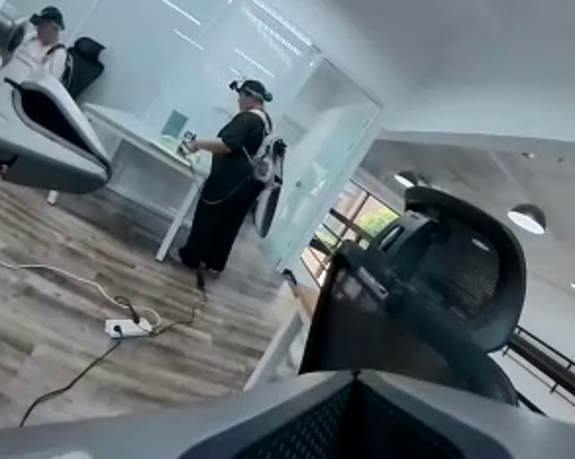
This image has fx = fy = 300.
Looking through the camera, the surface at x=224, y=159 is about 86.6 inches away.
The surface at x=503, y=263 appears at a camera distance of 12.6 inches.
The depth at the surface at x=104, y=312 is 56.8 inches.
The camera is separated from the surface at x=387, y=254 by 15.9 inches.
Given the surface at x=224, y=224 and the surface at x=399, y=295, the farther one from the lens is the surface at x=224, y=224.
The photo places the surface at x=477, y=330 at a depth of 12.6 inches.
